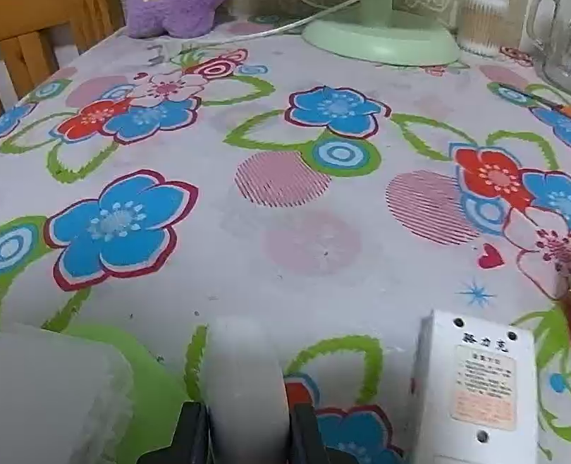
Relative to the camera, the surface at [521, 94] sits at a depth of 0.370 metres.
Relative to the camera, the surface at [446, 237] sits at a depth of 0.212 metres.
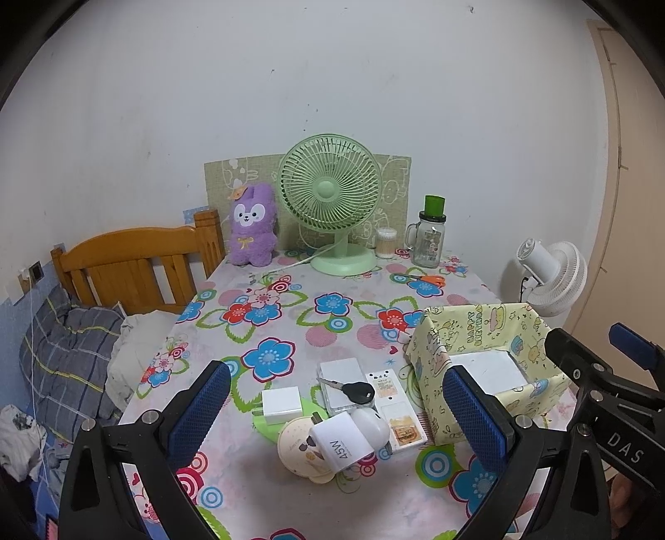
Relative to the camera, the surface at [283, 396] sits at a depth of 0.281 metres.
Relative to the camera, the surface at [241, 87] sits at a depth of 0.502 metres.
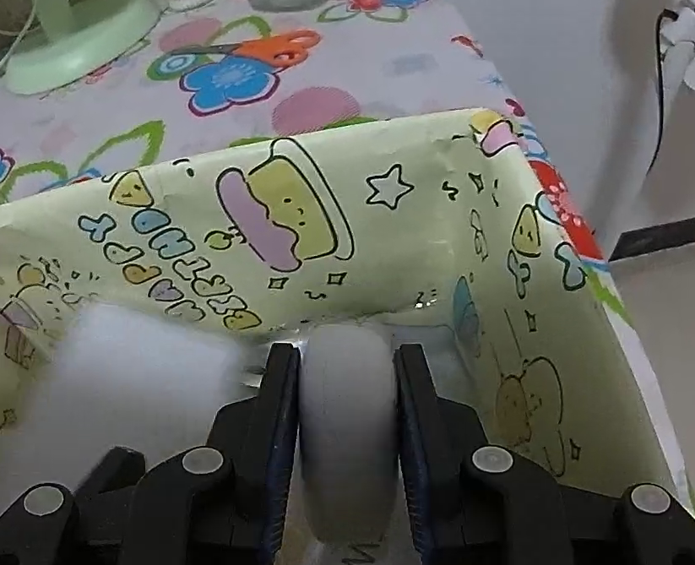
Relative to the camera, the surface at [478, 462] sits at a depth of 0.080 metres.
Relative to the camera, the surface at [74, 90] sits at a depth of 0.376 metres.
